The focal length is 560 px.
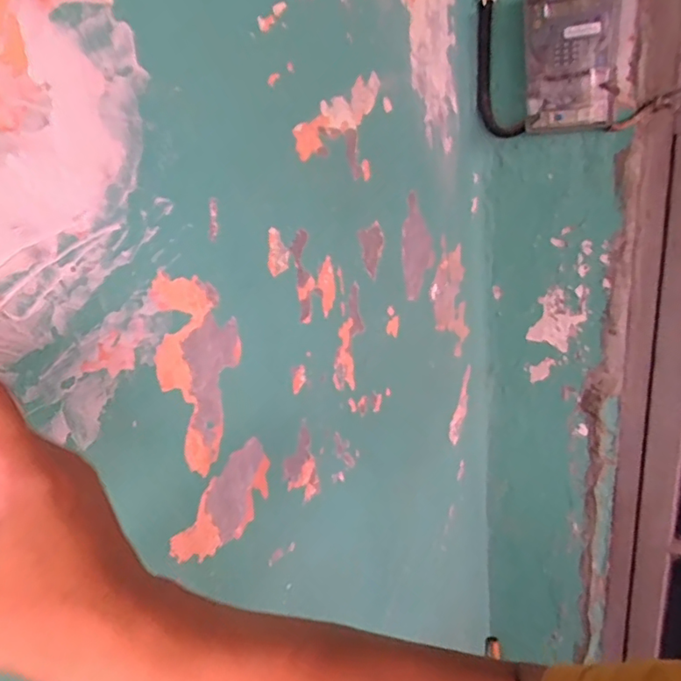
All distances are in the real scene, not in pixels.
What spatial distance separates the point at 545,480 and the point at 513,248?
1.618 feet

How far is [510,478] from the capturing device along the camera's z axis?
1.207 m

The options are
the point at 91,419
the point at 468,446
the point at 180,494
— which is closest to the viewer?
the point at 91,419

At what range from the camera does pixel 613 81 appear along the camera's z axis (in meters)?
0.827

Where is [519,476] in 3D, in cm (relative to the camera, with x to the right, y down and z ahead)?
(38.1, 28.9, 119.4)

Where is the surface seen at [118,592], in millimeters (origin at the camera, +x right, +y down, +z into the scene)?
(-94, 107, 242)

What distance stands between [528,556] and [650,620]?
0.839ft

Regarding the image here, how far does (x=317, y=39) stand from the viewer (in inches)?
21.99

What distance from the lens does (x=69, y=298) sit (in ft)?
1.233

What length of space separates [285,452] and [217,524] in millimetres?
109

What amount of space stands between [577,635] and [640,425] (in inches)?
21.90

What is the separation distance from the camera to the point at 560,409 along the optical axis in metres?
1.094

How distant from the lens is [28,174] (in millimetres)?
340

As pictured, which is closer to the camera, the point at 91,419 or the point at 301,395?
the point at 91,419

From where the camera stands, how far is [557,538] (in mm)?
1199

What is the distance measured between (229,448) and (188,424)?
0.064 m

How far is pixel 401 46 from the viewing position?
0.719 meters

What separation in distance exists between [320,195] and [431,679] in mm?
451

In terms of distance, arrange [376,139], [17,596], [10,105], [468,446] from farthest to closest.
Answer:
[468,446], [376,139], [10,105], [17,596]

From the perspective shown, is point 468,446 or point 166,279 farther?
point 468,446

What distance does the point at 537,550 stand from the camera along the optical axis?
1.230 meters

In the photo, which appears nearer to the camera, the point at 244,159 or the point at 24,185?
the point at 24,185

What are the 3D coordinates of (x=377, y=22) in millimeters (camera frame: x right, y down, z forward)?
(44, -378, 650)
